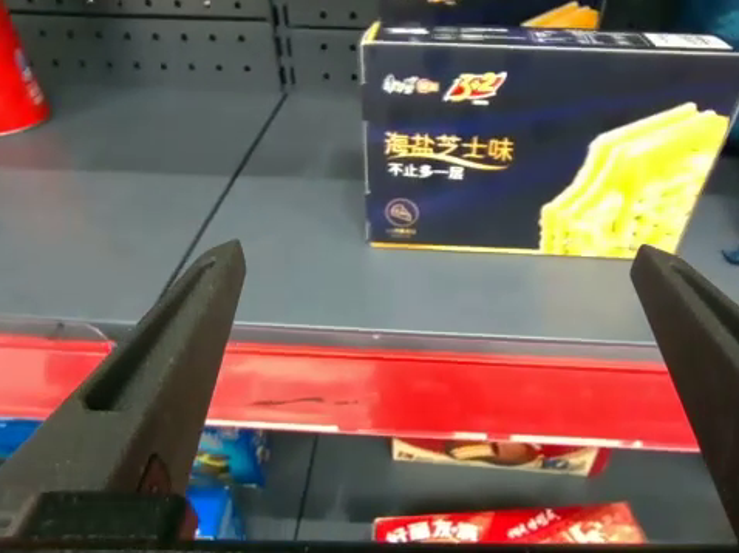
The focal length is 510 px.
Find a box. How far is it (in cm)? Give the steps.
Location: (548, 130)
Edge pixels: (365, 134), (719, 149)
Size in pixels = sqrt((719 - 365)^2 + (149 - 134)^2) = 354 px
True size: about 16.2 cm
Distance = focal length * true size / size in pixels = 510 * 16.2 / 354 = 23.3 cm
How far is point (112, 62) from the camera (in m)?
0.44
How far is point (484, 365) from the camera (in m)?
0.22
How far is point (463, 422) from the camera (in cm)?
24.1
